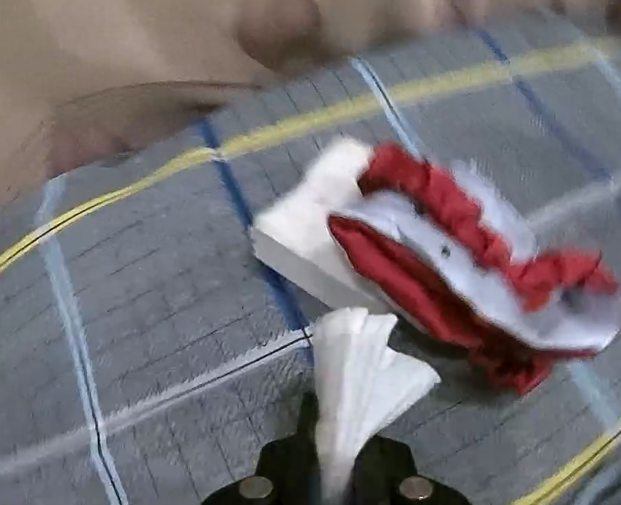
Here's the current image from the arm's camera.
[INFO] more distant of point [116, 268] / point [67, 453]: Point [116, 268]
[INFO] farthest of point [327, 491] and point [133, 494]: Point [133, 494]
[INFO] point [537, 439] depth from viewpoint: 14 centimeters
